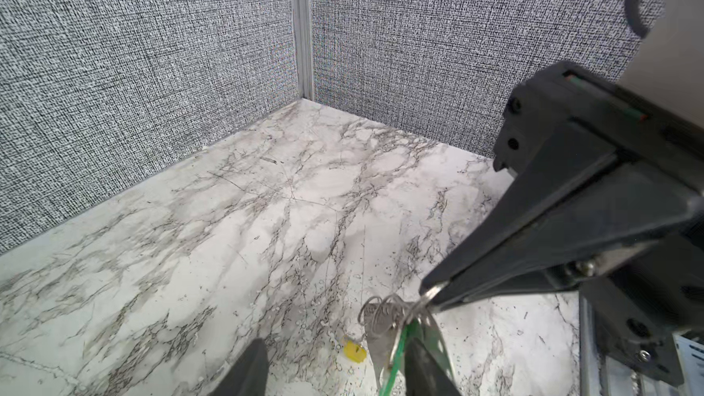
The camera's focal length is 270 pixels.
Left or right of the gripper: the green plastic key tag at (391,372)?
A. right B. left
A. right
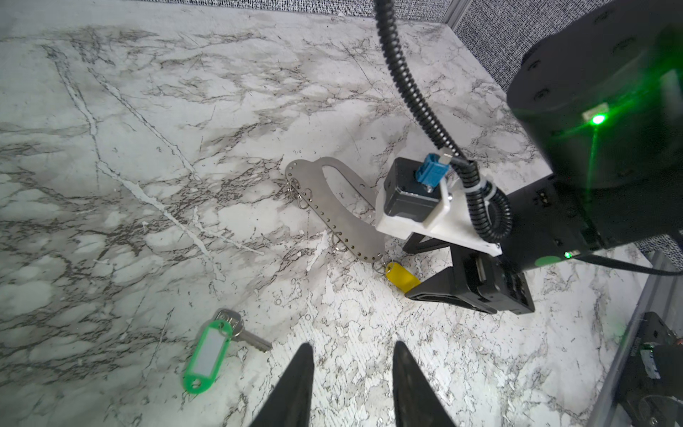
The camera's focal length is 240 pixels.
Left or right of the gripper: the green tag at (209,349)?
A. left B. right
A. left
